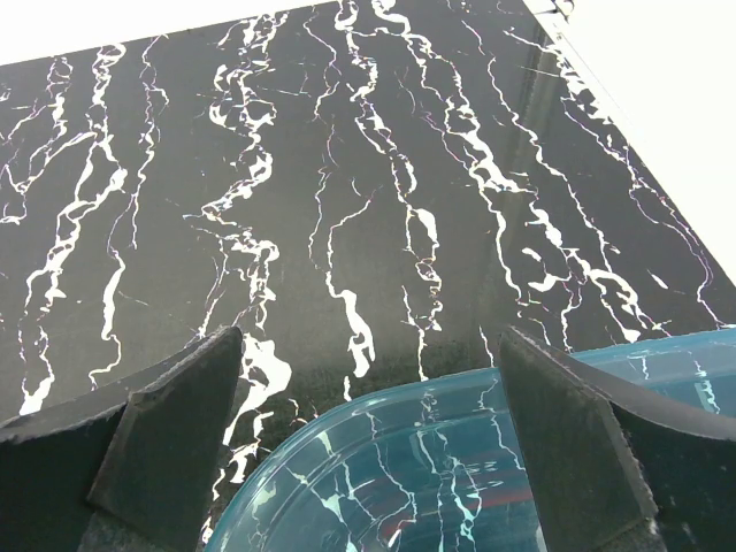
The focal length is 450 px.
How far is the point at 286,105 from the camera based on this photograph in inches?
13.79

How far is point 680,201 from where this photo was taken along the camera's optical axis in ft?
0.91

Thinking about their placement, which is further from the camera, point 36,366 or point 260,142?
point 260,142

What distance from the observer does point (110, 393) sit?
0.09m

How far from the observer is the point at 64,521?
66 millimetres

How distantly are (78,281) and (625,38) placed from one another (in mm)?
453

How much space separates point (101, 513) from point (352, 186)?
0.25m

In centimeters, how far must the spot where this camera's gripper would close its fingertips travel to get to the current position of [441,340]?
9.9

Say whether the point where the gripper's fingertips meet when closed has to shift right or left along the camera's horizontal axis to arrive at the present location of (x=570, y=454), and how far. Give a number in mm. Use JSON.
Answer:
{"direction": "right", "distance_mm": 44}

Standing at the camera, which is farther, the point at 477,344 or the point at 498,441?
the point at 477,344

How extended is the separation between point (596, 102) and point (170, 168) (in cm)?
31.3

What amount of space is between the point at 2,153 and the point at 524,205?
39.2cm

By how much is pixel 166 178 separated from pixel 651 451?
0.33 metres

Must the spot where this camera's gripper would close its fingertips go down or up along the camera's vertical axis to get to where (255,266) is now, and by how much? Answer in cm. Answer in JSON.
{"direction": "up", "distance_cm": 2.8}

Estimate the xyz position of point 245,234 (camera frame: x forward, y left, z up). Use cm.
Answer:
(28.7, 8.1, 3.0)

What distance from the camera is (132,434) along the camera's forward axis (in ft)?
0.27

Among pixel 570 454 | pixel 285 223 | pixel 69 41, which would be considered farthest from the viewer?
pixel 69 41

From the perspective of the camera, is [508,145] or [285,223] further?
[508,145]

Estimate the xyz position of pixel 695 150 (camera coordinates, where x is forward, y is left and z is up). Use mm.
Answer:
(298, -216, 88)

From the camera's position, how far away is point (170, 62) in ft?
1.29

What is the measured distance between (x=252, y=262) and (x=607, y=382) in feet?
0.72

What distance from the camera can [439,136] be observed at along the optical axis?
0.32 metres

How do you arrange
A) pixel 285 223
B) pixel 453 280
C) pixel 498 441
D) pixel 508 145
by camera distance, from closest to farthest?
pixel 498 441 → pixel 453 280 → pixel 285 223 → pixel 508 145

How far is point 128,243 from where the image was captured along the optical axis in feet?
0.95

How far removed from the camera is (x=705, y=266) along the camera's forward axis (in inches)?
9.86

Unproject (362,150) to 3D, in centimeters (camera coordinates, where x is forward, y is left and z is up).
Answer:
(31.8, 0.7, 9.2)

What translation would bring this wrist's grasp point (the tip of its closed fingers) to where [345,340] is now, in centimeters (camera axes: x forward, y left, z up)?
(9.4, 1.3, -1.3)
